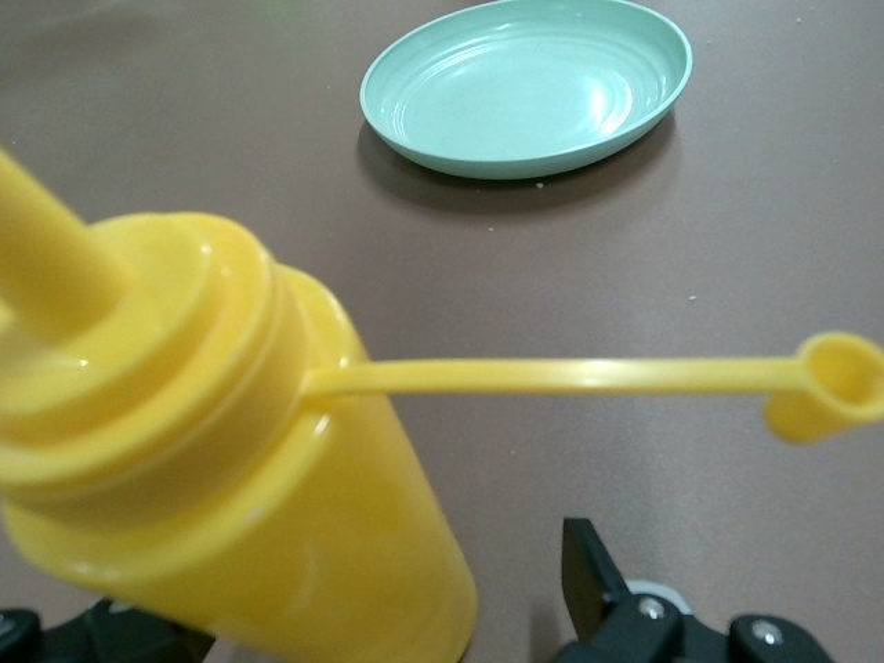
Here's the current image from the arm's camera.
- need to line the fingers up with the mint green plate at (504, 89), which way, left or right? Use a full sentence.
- With the gripper as reference, the mint green plate at (504, 89) sits to the right.
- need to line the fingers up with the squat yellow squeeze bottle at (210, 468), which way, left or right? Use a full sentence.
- With the gripper as reference, the squat yellow squeeze bottle at (210, 468) sits to the left.
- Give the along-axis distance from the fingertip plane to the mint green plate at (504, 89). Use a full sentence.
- Measured along the approach axis, the fingertips are short of the mint green plate at (504, 89) by 21.0 centimeters.
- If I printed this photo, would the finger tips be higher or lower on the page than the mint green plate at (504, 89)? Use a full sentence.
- The finger tips are lower in the photo.
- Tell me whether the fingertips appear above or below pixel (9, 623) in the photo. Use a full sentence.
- The fingertips appear above pixel (9, 623) in the photo.
